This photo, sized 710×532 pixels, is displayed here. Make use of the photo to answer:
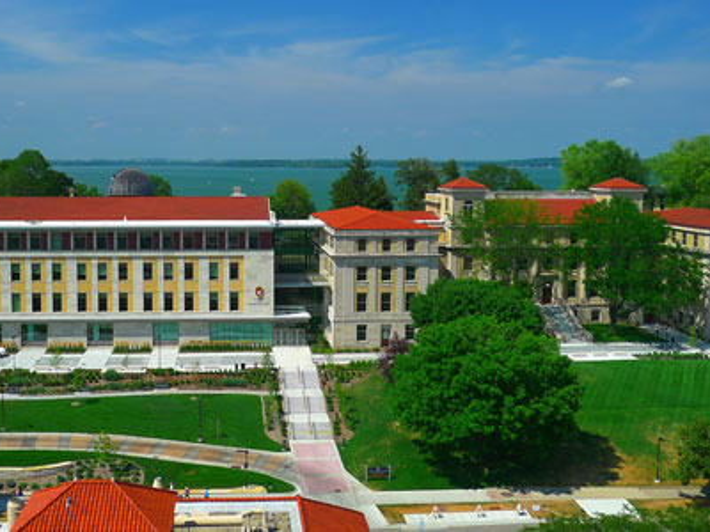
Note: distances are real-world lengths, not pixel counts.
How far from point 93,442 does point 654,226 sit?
142 feet

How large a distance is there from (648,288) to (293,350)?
26.0 m

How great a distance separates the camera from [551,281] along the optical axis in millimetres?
74689

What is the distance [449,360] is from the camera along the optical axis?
44805 mm

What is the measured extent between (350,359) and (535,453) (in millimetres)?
20820

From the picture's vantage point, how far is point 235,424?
50.8 meters

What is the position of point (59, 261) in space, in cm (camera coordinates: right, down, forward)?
(-2127, -32, 6436)

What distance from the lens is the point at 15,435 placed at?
47477mm

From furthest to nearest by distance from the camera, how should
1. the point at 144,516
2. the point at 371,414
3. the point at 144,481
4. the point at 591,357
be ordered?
the point at 591,357
the point at 371,414
the point at 144,481
the point at 144,516

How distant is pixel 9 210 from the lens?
65432mm

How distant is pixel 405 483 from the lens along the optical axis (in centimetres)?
4515

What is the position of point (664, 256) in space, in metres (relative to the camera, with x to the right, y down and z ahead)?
(22.93, -0.73, 70.39)

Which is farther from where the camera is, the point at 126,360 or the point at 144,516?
the point at 126,360

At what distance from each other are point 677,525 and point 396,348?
88.7 ft

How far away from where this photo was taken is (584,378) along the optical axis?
59501mm

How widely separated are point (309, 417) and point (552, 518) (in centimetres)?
2047

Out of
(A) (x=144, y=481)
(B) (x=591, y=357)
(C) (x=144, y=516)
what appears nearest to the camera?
(C) (x=144, y=516)

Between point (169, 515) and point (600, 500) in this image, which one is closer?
point (169, 515)

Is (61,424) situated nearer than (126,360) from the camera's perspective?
Yes

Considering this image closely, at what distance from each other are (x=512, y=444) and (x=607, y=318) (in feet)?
109

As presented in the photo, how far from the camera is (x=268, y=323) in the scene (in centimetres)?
6633

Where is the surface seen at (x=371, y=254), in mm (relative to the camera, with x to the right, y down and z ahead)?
(1195, -839, 66937)

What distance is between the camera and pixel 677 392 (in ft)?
190
